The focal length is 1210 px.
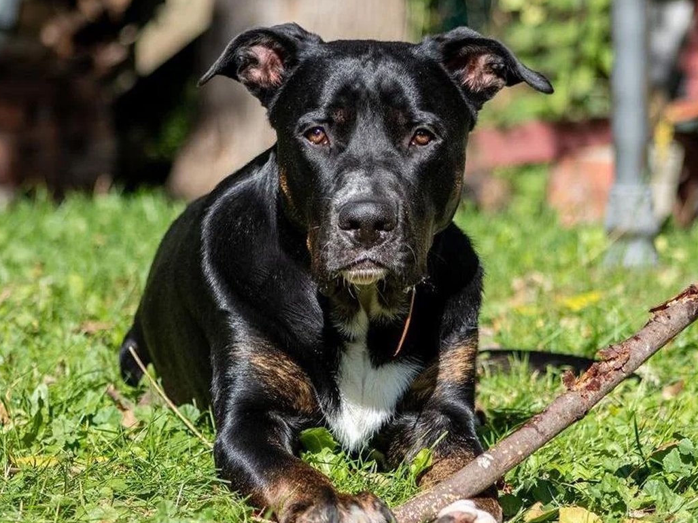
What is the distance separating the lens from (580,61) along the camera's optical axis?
1186cm

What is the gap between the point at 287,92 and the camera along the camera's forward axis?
4.49m

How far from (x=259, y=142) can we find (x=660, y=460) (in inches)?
265

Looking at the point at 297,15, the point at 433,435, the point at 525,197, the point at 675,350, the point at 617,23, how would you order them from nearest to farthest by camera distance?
the point at 433,435 < the point at 675,350 < the point at 617,23 < the point at 297,15 < the point at 525,197

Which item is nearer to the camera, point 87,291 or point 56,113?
point 87,291

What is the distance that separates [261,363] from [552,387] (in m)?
1.50

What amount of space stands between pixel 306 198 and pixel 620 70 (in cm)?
433

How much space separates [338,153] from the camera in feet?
13.6

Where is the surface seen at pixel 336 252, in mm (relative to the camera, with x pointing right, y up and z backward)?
(-42, 30, -3914)

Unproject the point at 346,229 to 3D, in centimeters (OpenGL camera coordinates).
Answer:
(-1, 10, -387)

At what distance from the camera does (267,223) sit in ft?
14.6

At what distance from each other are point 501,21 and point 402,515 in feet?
31.7

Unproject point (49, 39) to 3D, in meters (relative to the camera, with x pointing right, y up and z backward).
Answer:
(-2.76, 2.05, -11.22)

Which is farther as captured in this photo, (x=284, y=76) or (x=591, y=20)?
(x=591, y=20)

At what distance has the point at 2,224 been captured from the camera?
26.4 ft

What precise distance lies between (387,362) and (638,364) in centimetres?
102

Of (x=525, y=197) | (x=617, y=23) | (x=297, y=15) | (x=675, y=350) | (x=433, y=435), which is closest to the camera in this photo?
(x=433, y=435)

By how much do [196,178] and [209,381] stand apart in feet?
20.9

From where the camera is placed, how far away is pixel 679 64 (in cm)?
1154

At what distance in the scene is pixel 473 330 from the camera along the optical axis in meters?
4.41

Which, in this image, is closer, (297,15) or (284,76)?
(284,76)

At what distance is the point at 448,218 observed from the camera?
439cm

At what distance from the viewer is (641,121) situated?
7888 millimetres
